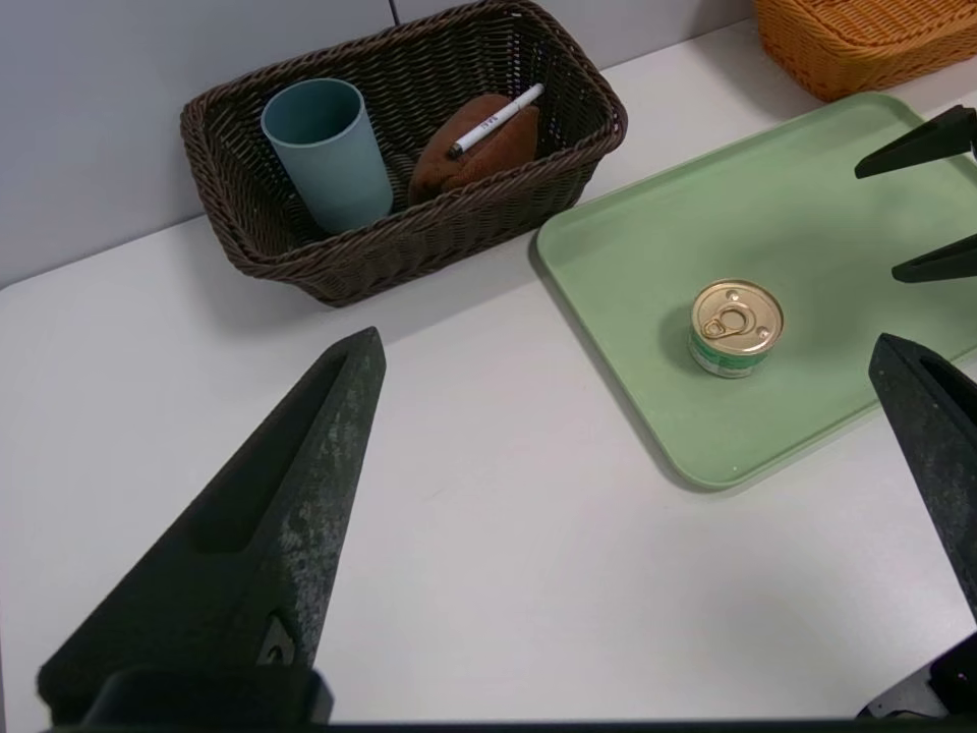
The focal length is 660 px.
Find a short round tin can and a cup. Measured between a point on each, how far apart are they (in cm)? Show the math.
Short round tin can: pixel (735, 334), depth ≈ 45.9 cm
Cup: pixel (341, 156), depth ≈ 45.7 cm
Difference in the image plane ≈ 30.2 cm
Depth difference = 45.9 − 45.7 = 0.2 cm
Distance = √(difference in the image plane² + depth difference²) = √(30.2² + 0.2²) = 30.2 cm
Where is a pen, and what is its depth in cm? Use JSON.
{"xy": [526, 98], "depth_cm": 53.3}
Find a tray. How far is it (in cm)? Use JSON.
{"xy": [762, 215], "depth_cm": 55.7}
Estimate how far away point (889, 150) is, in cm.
43.4
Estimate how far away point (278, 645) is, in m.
0.078
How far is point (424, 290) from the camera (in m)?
0.531
